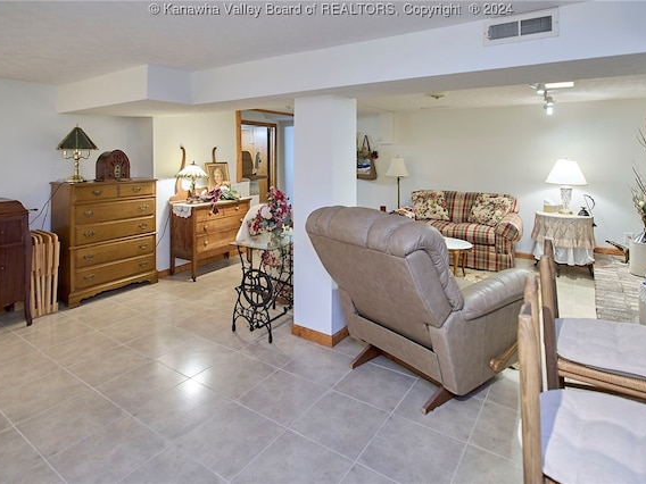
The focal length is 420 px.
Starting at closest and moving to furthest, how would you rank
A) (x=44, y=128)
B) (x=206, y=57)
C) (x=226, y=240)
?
(x=206, y=57) < (x=44, y=128) < (x=226, y=240)

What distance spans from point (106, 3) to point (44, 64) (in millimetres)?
1717

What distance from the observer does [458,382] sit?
2363 mm

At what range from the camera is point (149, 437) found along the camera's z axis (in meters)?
2.25

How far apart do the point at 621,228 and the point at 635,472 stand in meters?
5.47

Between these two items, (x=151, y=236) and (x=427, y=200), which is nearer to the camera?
(x=151, y=236)

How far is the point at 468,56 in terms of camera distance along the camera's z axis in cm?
225

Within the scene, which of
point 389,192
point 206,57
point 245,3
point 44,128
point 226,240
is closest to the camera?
point 245,3

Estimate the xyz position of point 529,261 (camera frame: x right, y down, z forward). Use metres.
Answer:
(2.93, 0.28, 5.95)

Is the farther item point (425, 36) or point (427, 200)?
point (427, 200)

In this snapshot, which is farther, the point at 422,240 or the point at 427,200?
the point at 427,200

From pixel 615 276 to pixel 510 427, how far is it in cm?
293

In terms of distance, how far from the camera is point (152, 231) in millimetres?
4866

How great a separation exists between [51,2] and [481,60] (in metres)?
2.14

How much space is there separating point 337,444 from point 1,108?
4.24 m

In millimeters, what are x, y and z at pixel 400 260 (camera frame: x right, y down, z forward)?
(382, 92, 2063)

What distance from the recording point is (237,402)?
2573 millimetres

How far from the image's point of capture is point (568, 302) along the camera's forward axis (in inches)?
167

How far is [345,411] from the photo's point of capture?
2473 millimetres

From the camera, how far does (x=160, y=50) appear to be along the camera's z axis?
286 cm

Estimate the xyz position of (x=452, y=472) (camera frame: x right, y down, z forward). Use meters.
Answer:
(0.61, 1.08, 1.97)

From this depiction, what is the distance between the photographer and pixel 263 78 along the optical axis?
3.12m

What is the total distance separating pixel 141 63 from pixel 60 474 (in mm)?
2727
